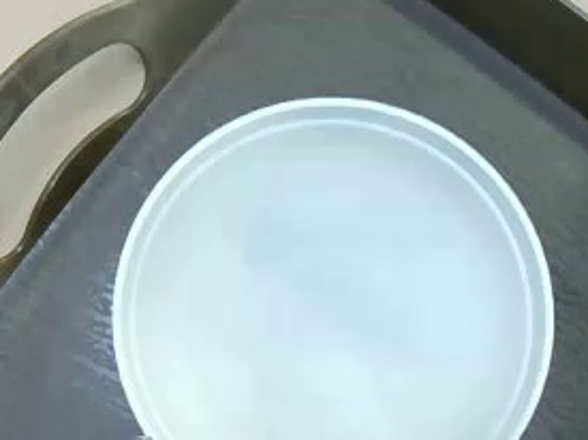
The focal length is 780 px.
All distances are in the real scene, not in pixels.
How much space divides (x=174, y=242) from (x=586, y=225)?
14.1 cm

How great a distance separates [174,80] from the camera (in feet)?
0.86

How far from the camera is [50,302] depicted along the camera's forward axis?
24.4 centimetres

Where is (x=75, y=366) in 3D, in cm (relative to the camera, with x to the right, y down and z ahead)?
(-7.0, 4.6, 24.0)

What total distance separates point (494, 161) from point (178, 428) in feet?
0.46

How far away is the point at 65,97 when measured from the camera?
0.862 ft

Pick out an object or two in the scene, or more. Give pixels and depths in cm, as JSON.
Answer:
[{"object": "bowl", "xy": [334, 319], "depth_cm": 23.8}]

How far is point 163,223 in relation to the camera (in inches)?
8.07

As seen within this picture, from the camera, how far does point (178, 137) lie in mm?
257

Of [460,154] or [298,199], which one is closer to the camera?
[460,154]

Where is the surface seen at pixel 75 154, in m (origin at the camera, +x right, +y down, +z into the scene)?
(-0.074, -0.022, 0.255)

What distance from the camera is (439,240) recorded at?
0.22m

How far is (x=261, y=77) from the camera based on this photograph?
262mm

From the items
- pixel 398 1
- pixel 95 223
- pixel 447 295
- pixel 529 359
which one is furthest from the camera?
pixel 398 1

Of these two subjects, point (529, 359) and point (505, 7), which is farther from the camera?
point (505, 7)

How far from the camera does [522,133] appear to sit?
0.858 feet

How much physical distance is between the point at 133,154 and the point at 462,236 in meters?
0.11
